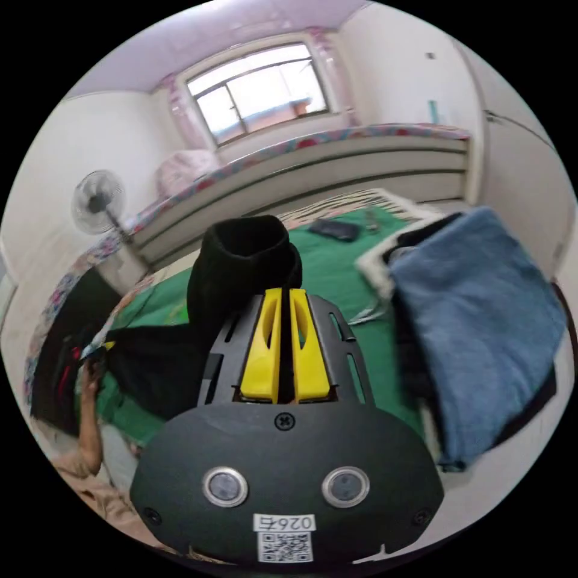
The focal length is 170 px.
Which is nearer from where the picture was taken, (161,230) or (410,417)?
(410,417)

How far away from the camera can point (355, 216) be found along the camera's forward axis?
0.682m

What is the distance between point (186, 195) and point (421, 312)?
71.13 inches

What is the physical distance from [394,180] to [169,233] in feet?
7.834

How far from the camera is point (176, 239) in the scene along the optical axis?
1.540 meters

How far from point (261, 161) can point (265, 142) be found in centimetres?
231.9

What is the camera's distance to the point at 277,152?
108.5 centimetres

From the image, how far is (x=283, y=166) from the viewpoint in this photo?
1178 mm

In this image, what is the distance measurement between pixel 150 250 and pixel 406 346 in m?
2.356

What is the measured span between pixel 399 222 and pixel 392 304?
1.466ft

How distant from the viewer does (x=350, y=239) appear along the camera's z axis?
0.594 meters

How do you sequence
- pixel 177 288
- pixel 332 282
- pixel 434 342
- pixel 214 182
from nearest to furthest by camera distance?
1. pixel 434 342
2. pixel 332 282
3. pixel 177 288
4. pixel 214 182

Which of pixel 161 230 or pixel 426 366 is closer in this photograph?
pixel 426 366

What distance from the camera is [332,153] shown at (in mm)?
1111

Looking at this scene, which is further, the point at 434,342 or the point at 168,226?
the point at 168,226

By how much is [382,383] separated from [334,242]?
19.53 inches

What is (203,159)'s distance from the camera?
214.7 cm

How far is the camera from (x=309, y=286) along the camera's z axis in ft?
1.692

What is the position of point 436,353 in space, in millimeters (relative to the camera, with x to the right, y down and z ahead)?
(251, 100, 213)

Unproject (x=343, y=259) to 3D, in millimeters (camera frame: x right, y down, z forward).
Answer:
(180, -118, 544)

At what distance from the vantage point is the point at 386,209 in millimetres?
665

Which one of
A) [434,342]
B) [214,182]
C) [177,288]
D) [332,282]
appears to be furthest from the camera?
[214,182]

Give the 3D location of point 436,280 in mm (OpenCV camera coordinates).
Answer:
(295, -28, 264)
